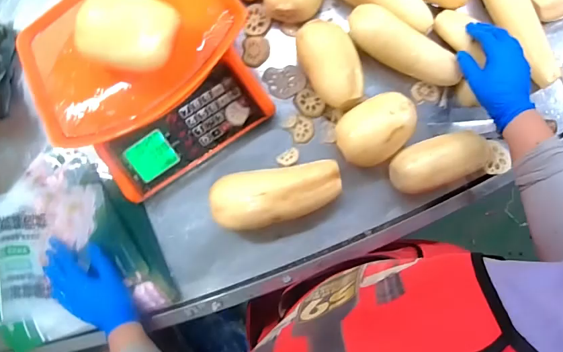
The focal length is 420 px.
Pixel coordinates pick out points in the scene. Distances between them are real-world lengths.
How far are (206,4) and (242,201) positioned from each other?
240mm

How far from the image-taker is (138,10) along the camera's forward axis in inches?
15.42

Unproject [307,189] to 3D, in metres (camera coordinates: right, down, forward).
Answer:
(0.031, 0.017, 0.501)

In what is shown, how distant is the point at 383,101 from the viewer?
1.677ft

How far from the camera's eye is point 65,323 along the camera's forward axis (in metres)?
0.531

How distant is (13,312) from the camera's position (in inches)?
20.31

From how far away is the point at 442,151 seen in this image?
49.3 centimetres

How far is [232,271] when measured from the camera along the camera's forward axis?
1.825 ft

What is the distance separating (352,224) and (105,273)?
1.142ft

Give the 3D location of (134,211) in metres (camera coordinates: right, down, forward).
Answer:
(-0.202, 0.052, 0.543)

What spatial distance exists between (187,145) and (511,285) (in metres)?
0.413

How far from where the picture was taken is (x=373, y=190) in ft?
1.814

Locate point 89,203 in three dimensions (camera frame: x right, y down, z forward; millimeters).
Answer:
(-268, 44, 533)

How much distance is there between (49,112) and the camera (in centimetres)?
46.1

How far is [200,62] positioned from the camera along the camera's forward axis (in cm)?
46.4
